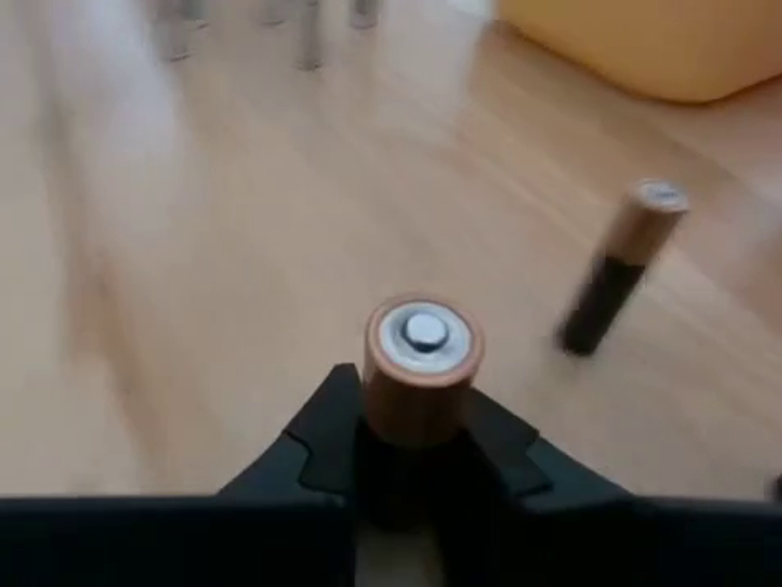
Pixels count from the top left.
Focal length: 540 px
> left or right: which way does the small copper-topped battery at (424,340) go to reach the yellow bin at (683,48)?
Right.
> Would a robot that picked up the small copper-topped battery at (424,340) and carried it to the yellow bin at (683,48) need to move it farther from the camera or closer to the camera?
Farther.
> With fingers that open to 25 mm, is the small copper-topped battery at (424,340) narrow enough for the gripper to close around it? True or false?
True.
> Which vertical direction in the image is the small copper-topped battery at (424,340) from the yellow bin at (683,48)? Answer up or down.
Down.
